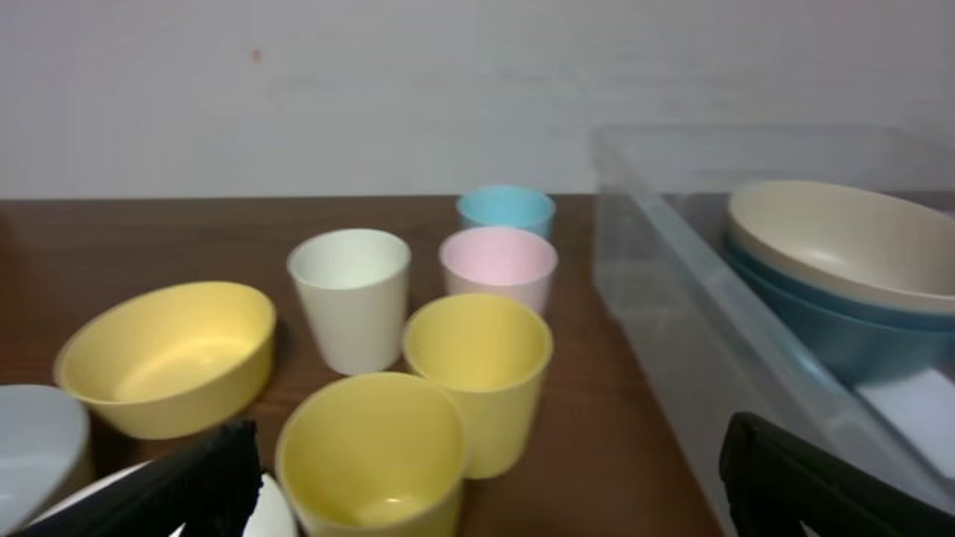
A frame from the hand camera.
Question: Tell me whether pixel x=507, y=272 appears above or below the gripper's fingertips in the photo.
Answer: above

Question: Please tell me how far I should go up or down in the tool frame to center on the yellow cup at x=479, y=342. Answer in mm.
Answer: 98 millimeters down

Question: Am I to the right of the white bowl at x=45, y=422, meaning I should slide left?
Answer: yes

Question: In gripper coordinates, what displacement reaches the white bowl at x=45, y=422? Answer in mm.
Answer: 245 millimeters left, 124 millimeters down, 133 millimeters forward

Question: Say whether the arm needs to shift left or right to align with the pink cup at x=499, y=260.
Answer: right

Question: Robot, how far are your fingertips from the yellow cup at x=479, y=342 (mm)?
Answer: 200 millimeters

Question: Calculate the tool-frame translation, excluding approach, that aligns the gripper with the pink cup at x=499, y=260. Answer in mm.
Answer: 13 millimeters right, 80 millimeters down

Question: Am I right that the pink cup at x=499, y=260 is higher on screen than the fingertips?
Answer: yes

